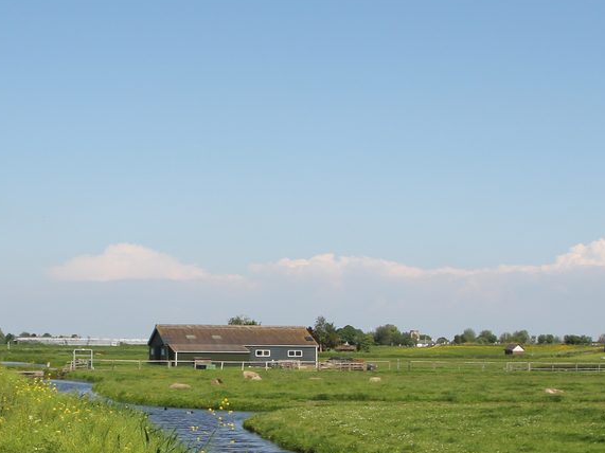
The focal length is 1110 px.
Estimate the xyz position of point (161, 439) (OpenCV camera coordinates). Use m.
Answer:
(-2.55, 3.87, 19.64)

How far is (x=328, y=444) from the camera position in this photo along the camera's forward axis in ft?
117

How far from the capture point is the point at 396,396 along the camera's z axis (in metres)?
62.0

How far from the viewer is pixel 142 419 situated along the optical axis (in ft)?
79.5

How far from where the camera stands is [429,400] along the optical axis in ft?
190

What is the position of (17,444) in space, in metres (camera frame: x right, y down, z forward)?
(-4.45, 3.41, 16.83)

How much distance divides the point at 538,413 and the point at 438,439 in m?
12.6

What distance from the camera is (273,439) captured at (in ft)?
133

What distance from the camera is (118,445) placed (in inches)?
711

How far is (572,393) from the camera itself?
63969 mm

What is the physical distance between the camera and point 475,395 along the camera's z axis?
62.5 m

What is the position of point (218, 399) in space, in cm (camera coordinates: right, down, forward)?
(-434, 901, 5661)

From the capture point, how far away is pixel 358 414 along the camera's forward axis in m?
46.2
